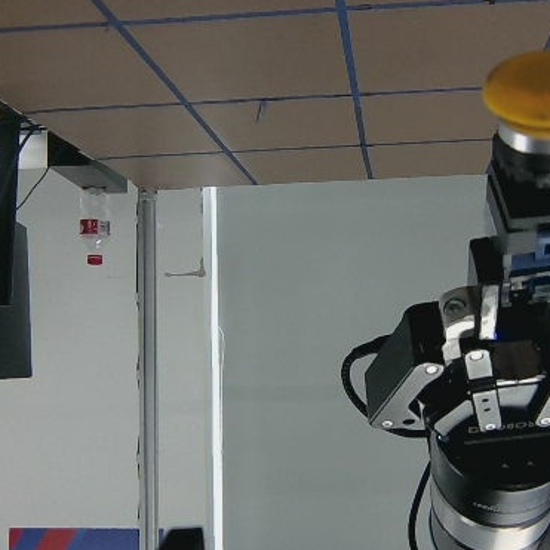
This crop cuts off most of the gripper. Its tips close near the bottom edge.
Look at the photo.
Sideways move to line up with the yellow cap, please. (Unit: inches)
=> 1.8 inches right.
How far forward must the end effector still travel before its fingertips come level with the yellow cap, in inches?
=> 2.4 inches.
